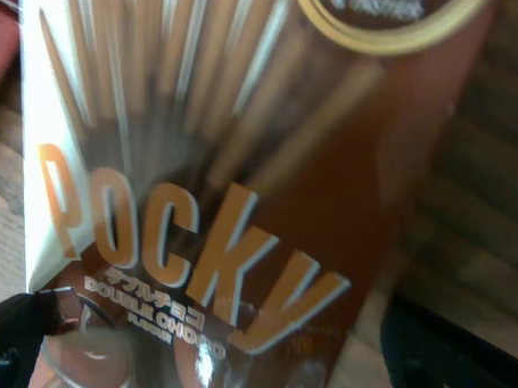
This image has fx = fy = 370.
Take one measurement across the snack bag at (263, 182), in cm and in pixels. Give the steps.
Actual size ~ 7.5 cm
Edge pixels: (26, 182), (417, 182)
Apparent size = 417 - 26 = 391 px
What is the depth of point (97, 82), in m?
0.065
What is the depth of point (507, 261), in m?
0.084
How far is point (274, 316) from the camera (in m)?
0.069
